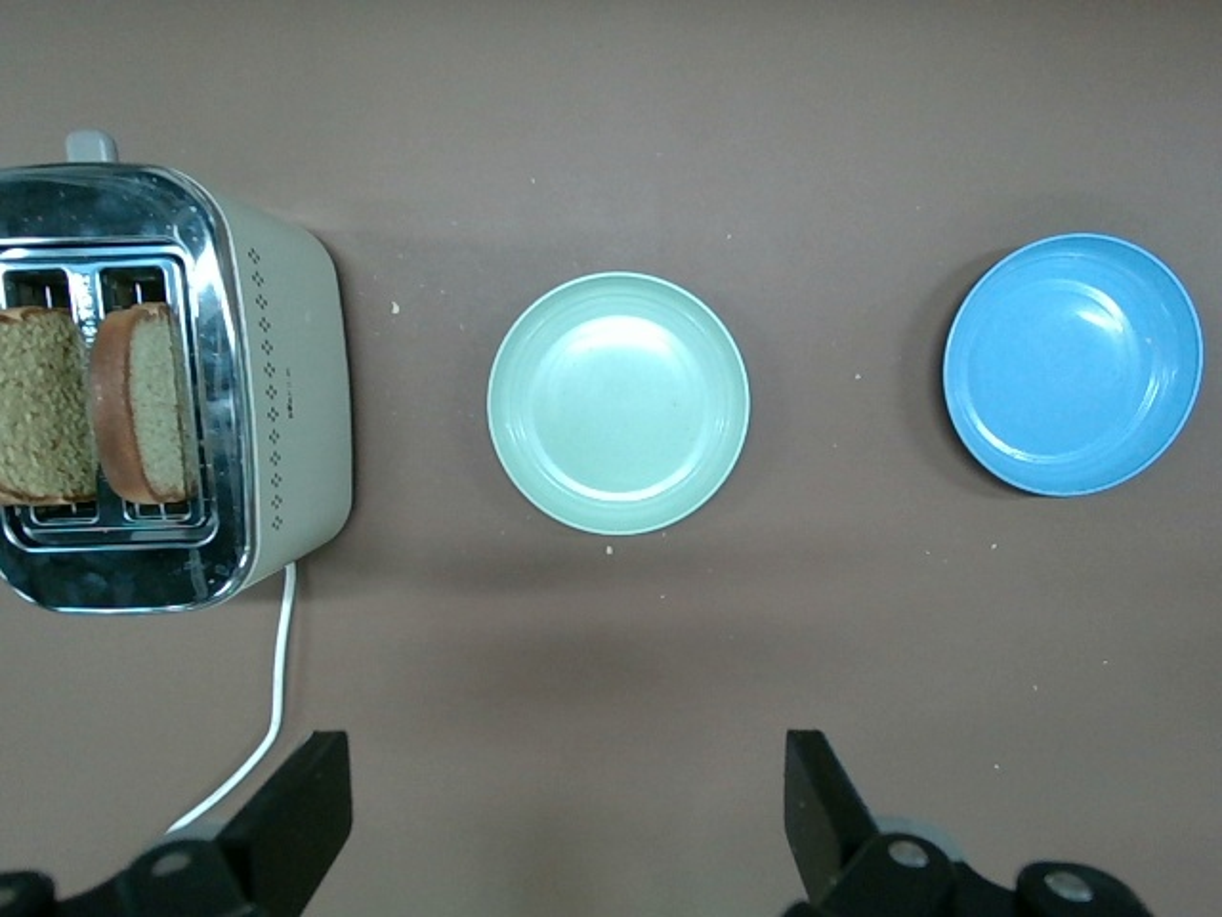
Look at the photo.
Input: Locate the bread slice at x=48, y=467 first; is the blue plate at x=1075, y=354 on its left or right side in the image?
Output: right
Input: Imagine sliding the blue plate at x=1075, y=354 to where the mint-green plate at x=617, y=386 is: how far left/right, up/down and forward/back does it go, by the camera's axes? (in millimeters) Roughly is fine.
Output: left 354, down 25, forward 9
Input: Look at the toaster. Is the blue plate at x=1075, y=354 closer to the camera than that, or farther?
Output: farther
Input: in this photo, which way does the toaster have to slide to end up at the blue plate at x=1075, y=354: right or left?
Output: right
